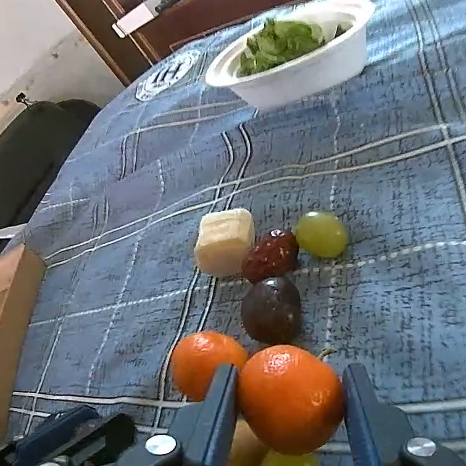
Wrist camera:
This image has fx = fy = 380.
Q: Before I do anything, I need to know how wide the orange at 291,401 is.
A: Roughly 0.033 meters
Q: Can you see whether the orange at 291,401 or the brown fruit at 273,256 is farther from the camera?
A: The brown fruit
